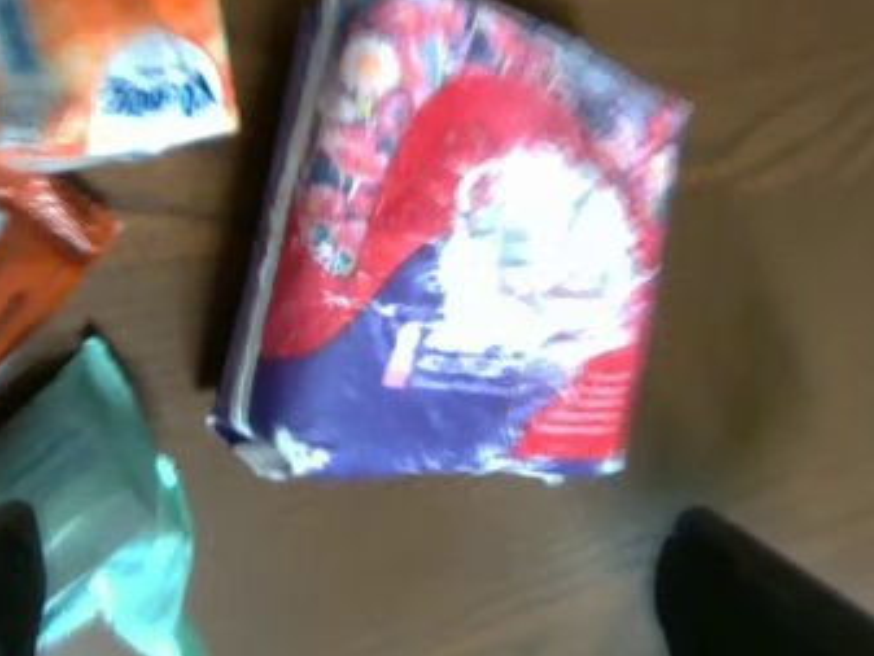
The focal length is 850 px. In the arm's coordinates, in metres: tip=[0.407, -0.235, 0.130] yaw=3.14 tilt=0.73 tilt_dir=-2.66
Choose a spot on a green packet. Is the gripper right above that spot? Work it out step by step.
Green packet: at (71, 460)
Spot straight below the gripper: (24, 348)
Error right in the picture ≈ 0.008 m
Error up in the picture ≈ -0.026 m
Picture right, in the arm's axes = (cos(yaw), sin(yaw)) = (cos(3.14), sin(3.14)) = (-1.000, 0.002)
Picture up, in the arm's axes = (-sin(yaw), cos(yaw)) = (-0.002, -1.000)
Move = error right × picture right + error up × picture up = 0.008 × (-1.000, 0.002) + (-0.026) × (-0.002, -1.000) = (-0.008, 0.026) m
Target = tip + move = (0.407, -0.235) + (-0.008, 0.026) = (0.399, -0.209) m
Distance to move = √((-0.008)² + 0.026²) = 0.027 m
Lined up (within 0.02 m)? 0.027 ≥ 0.02, so no
